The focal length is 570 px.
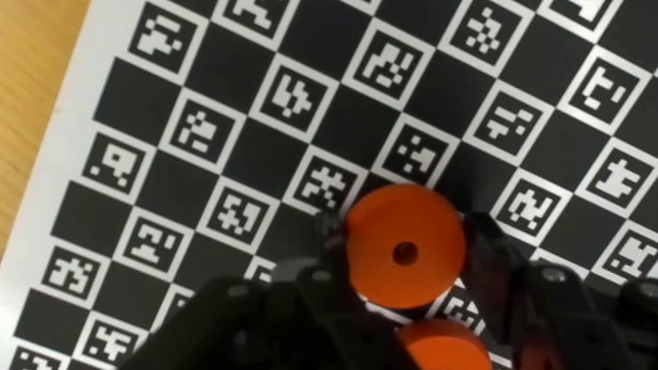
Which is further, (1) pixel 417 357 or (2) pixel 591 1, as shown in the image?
(1) pixel 417 357

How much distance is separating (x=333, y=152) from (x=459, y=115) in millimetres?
38

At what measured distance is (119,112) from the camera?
160 millimetres

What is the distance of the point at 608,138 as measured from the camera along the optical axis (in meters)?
0.172

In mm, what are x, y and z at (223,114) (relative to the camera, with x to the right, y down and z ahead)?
(-31, -21, 162)

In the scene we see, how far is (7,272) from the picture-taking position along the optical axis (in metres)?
0.174

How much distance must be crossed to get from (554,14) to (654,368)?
93 millimetres

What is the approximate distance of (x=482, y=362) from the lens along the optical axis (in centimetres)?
18.1

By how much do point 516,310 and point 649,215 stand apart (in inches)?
2.86

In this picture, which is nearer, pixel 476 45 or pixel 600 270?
pixel 476 45

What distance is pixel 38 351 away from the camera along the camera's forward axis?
0.184 m

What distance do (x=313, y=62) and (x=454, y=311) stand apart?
0.307ft

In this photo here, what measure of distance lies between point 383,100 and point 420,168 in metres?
0.024

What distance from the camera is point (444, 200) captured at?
0.542ft

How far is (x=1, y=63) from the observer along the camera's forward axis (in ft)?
0.572

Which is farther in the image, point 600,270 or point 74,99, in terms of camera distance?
point 600,270

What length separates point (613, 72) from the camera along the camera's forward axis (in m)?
0.165

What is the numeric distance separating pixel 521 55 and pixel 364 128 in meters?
0.049

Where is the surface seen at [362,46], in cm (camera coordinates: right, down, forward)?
(0.9, -3.9, 15.9)

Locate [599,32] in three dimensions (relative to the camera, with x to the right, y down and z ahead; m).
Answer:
(0.076, -0.043, 0.161)

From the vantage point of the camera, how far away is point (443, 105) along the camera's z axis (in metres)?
0.166
